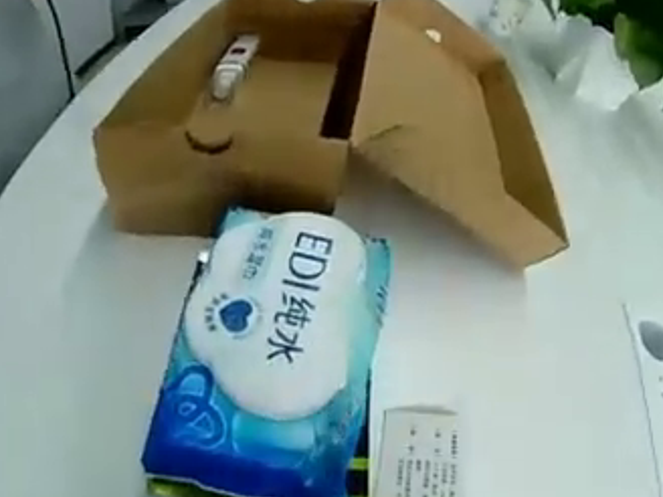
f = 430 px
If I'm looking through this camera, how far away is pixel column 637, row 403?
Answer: 24.1 centimeters or so.
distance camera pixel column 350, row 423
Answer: Somewhere near 18.1 centimeters.
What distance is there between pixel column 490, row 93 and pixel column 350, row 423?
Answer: It's about 38.5 centimeters.
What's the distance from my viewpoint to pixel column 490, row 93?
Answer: Maybe 42.4 centimeters.
